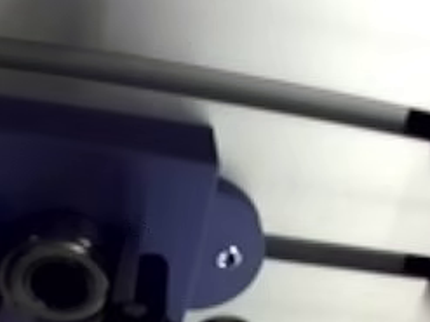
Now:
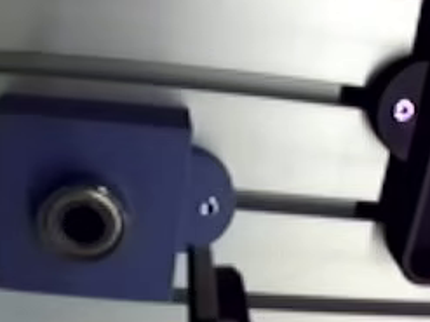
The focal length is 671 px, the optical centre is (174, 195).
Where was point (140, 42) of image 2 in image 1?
[152, 33]
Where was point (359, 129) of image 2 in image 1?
[428, 168]
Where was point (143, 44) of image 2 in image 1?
[157, 36]
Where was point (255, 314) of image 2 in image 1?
out of view
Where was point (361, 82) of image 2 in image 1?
out of view
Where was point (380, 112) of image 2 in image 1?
out of view
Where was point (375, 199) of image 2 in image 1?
out of view
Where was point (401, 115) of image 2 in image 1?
out of view
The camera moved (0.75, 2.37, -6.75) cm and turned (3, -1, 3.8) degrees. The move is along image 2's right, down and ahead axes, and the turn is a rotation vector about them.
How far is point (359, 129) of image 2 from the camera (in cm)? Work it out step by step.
Same point in image 1: (428, 168)
Lens distortion: too large to triangulate
Depth by eye ≈ 26.7 cm
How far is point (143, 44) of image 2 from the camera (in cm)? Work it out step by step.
Same point in image 1: (157, 36)
Lens distortion: small
Without the rotation = (157, 36) rotated by (-3, 1, -3.8) degrees = (160, 74)
Disparity in y = 74 - 44 = 30 px
Pixels from centre = 74 - 195 = -121 px
Depth = (focal length * move down - pixels from centre * move ahead) / disparity = (671 * 2.37 - (-121) * (-6.75)) / 30 = (1590.27 - 816.75) / 30 = 773.52 / 30 = 25.8 cm
